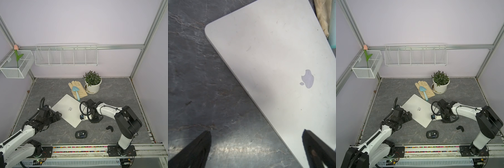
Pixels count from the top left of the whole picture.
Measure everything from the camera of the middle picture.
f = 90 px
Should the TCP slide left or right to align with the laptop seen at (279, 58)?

Right

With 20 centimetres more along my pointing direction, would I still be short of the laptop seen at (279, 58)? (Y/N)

N

